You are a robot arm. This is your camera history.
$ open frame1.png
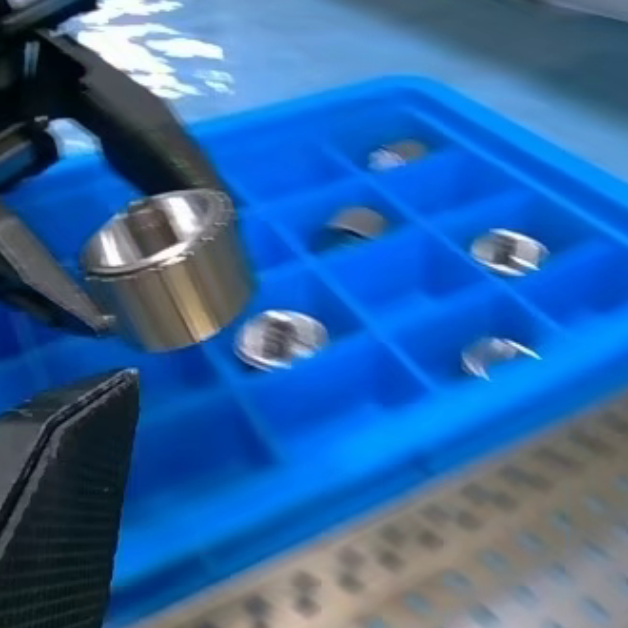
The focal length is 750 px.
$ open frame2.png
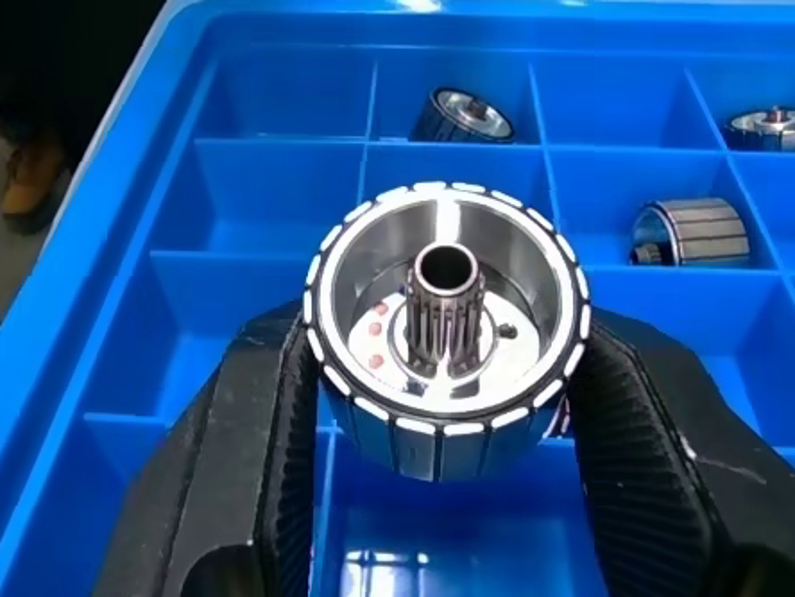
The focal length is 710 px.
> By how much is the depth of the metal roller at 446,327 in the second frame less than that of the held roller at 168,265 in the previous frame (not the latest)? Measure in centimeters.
7.0 centimeters
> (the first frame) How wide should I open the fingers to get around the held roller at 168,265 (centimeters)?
3.2 centimeters
